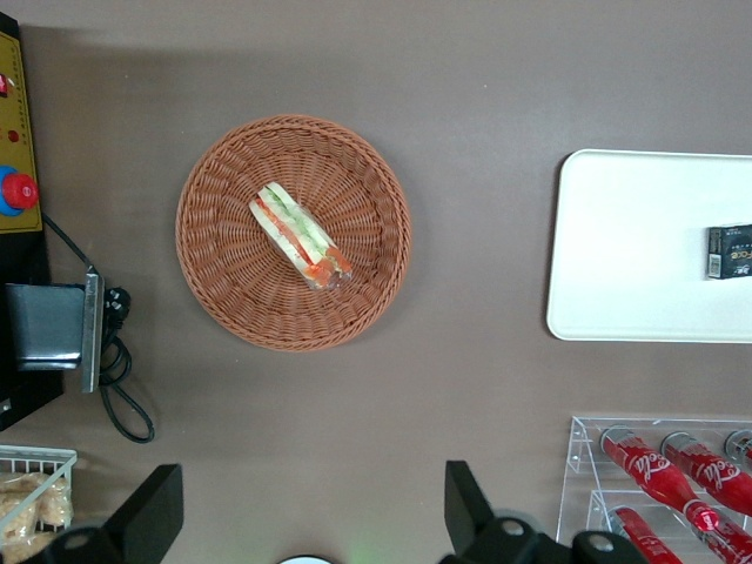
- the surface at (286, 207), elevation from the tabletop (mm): 70
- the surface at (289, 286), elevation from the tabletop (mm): 15
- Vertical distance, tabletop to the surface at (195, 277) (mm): 57
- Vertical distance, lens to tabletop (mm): 628
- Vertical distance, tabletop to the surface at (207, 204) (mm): 31
